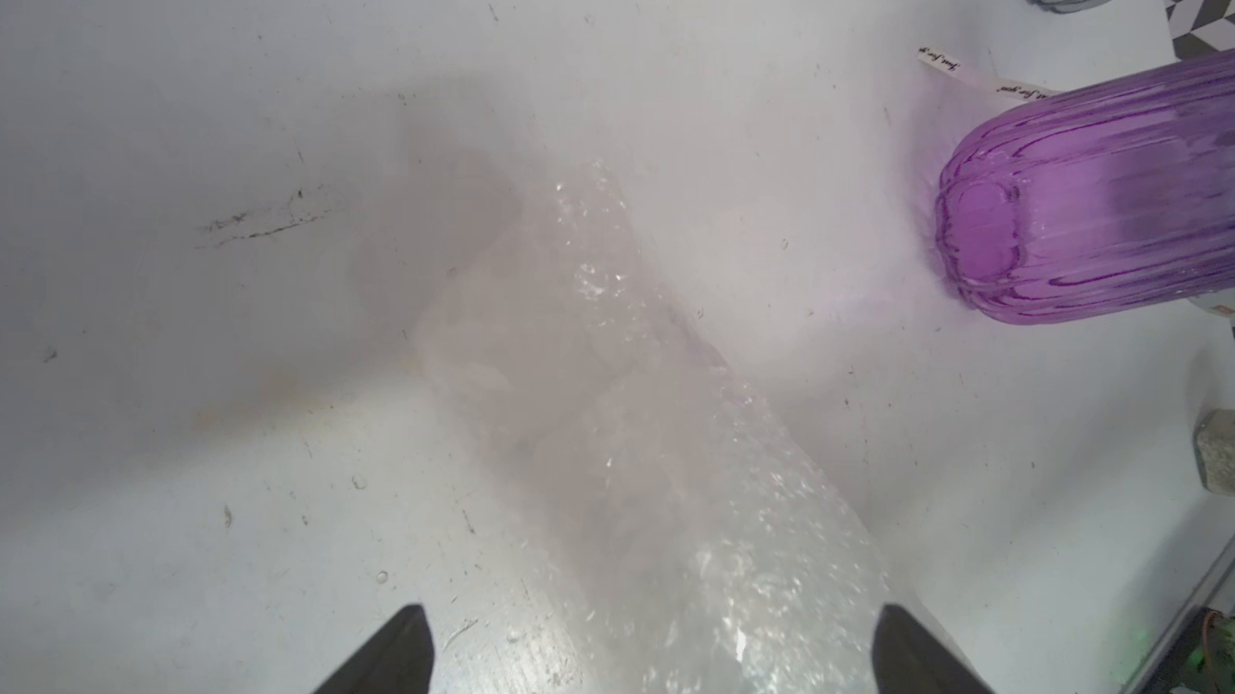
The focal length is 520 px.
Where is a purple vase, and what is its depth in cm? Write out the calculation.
Pixel: (1149, 187)
Edge pixels: (1121, 78), (1175, 297)
Span in pixels = √((1175 − 1121)² + (297 − 78)²) = 226 px
Actual span ≈ 8.9 cm
Depth = focal length × actual span / span in pixels = 520 × 8.9 / 226 = 20.5 cm
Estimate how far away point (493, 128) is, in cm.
18.6
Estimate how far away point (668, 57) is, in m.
0.218
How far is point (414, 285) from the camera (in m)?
0.174
